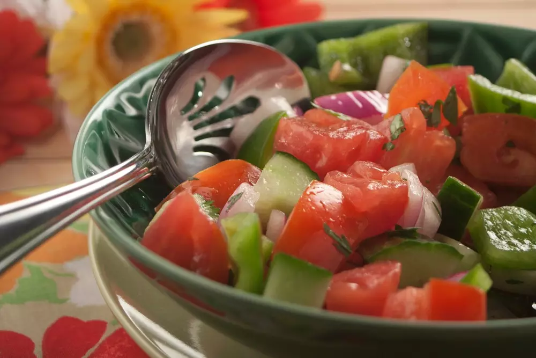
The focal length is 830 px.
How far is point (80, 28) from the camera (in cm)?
32.0
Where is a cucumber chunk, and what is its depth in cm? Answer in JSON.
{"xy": [413, 258], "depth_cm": 20.6}
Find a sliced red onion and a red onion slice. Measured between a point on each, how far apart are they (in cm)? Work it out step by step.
Sliced red onion: pixel (355, 103), depth ≈ 27.7 cm
Red onion slice: pixel (275, 225), depth ≈ 21.6 cm
Gap across the image ≈ 4.6 cm
Depth gap = 27.7 - 21.6 = 6.1 cm
Straight-line distance = √(gap across the image² + depth gap²) = √(4.6² + 6.1²) = 7.6 cm
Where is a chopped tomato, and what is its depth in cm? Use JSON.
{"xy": [328, 140], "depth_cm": 23.5}
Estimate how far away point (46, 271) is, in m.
0.26
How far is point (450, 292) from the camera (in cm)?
18.1
